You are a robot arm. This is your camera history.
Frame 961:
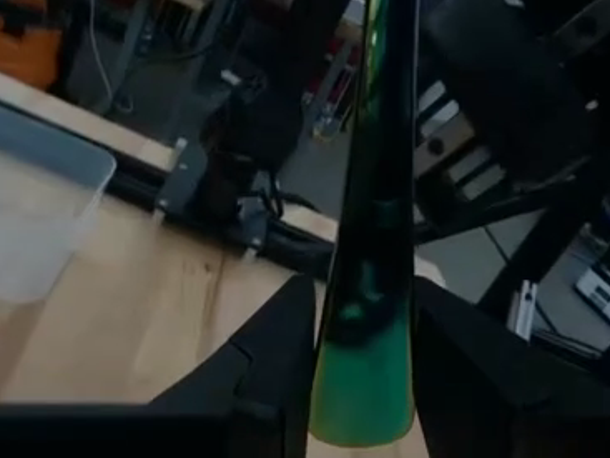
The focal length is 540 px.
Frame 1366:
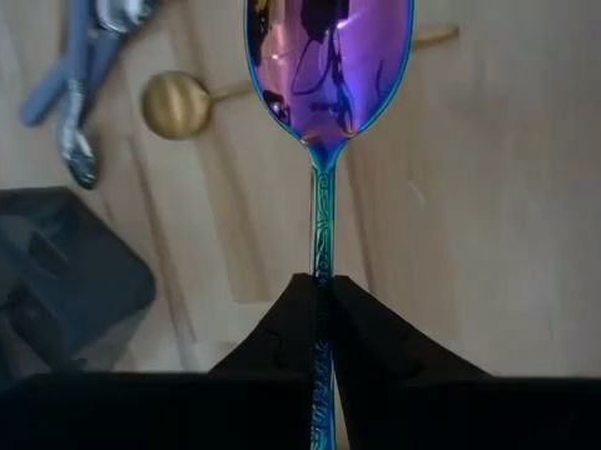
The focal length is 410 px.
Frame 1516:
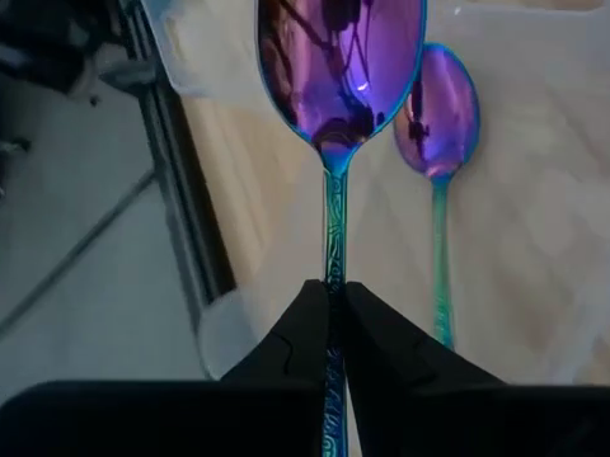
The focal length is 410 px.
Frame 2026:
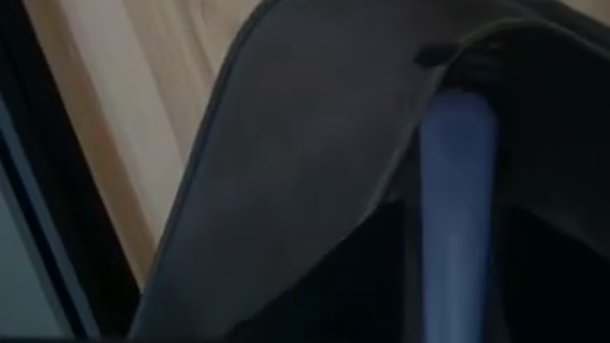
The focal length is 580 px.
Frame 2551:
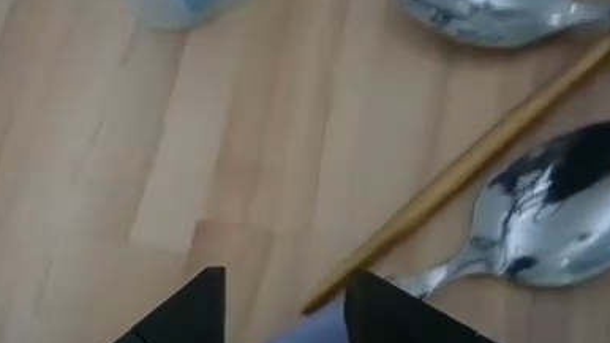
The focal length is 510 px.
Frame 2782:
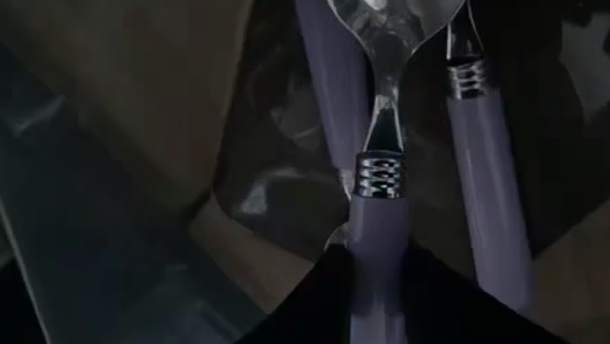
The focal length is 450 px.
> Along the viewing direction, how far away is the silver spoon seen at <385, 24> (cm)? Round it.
9 centimeters
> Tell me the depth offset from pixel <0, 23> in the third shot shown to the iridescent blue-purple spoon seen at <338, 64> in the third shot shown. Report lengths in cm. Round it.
-208 centimeters
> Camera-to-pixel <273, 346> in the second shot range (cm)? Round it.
7 centimeters
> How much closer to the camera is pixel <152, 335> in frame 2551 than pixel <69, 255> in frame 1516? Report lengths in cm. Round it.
231 centimeters
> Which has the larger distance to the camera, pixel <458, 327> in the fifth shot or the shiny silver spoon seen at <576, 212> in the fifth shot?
the shiny silver spoon seen at <576, 212> in the fifth shot
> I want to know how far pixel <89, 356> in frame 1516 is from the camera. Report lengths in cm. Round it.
212 centimeters
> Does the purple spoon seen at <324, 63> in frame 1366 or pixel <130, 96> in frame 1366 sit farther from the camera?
pixel <130, 96> in frame 1366
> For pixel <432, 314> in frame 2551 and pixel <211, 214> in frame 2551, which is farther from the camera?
pixel <211, 214> in frame 2551
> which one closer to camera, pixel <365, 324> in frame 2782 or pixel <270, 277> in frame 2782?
pixel <365, 324> in frame 2782
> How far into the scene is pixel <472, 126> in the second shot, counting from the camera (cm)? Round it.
20 centimeters
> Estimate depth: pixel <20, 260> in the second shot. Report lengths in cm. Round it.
23 centimeters
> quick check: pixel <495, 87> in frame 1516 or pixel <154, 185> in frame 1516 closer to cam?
pixel <495, 87> in frame 1516
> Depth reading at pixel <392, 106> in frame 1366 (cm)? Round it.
21 centimeters
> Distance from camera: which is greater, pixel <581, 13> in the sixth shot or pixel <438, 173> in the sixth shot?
pixel <438, 173> in the sixth shot
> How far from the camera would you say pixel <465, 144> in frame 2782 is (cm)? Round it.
13 centimeters
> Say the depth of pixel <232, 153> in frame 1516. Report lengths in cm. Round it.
32 centimeters
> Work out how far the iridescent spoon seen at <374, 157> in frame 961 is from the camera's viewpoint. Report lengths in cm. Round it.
9 centimeters
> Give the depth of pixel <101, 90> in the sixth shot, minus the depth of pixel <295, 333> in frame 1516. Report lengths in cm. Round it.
10 centimeters
